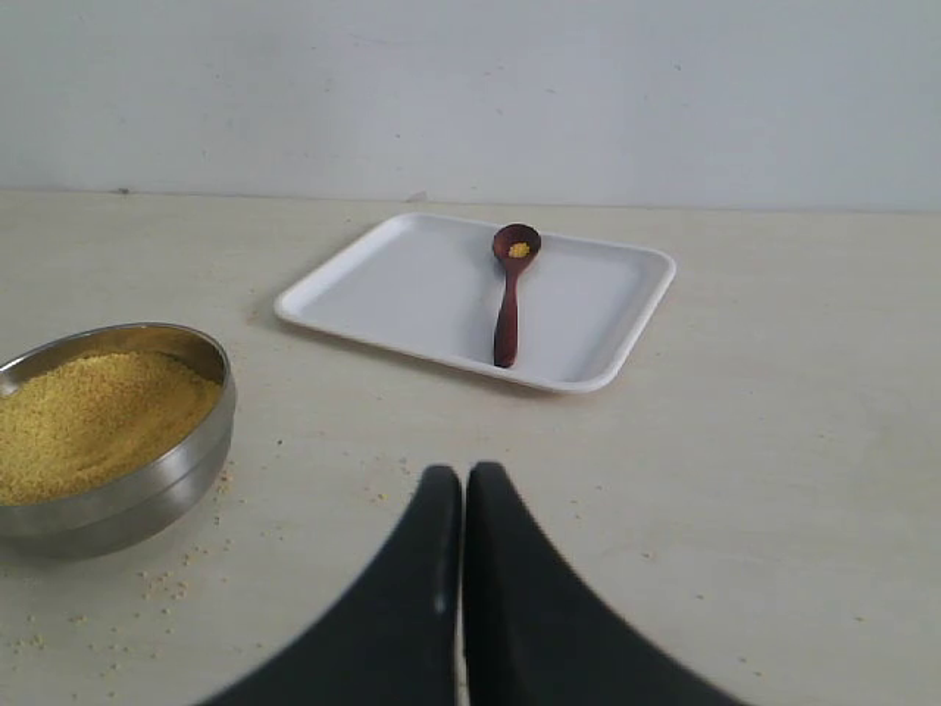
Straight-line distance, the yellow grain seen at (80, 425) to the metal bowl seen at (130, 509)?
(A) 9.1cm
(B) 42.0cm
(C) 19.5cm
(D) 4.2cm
A
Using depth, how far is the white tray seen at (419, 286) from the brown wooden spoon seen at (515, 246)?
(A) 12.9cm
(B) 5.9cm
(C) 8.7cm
C
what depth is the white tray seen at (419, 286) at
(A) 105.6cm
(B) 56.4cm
B
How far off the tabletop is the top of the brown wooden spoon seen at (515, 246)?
1.9cm
